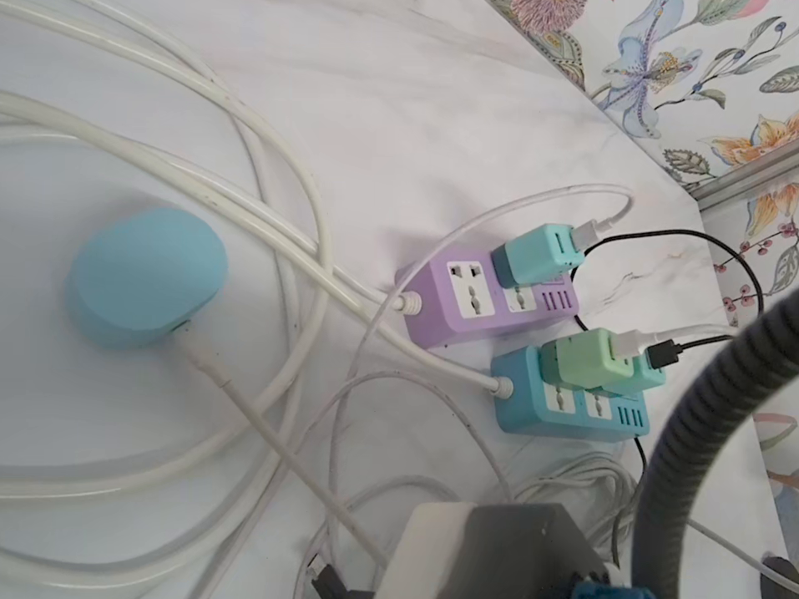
check: width of the teal charger near (149, 266) < 3.2 inches?

Yes.

Which one's further back, the teal charger near (149, 266) or the blue power strip near (544, 409)?

As for the teal charger near (149, 266) and the blue power strip near (544, 409), the farther away is the blue power strip.

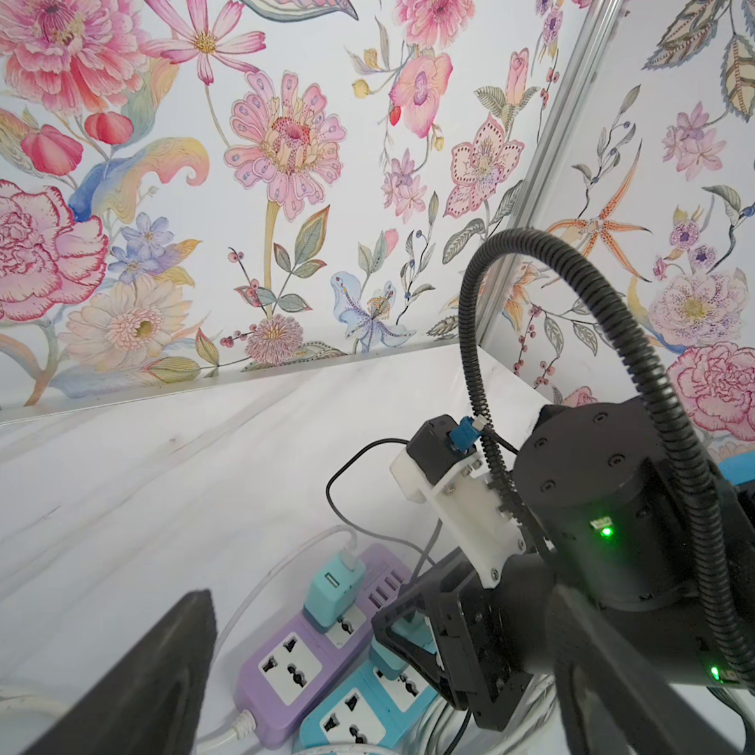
check: width of the plug near (339, 580) < 2 inches?

Yes.

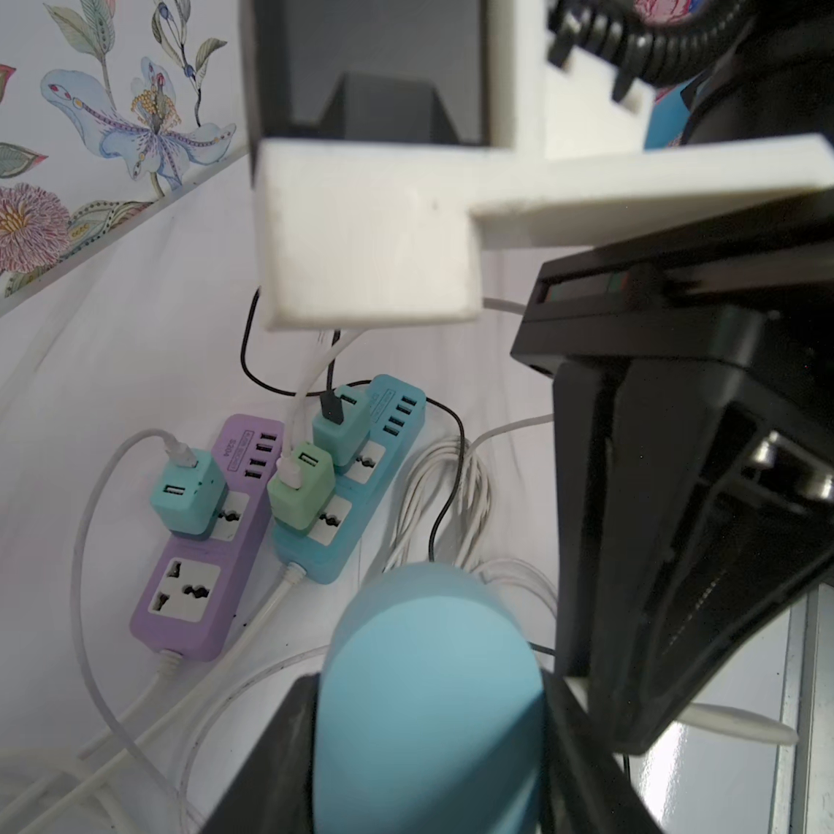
check: width of the teal adapter near (189, 494) < 0.8 inches?

No.

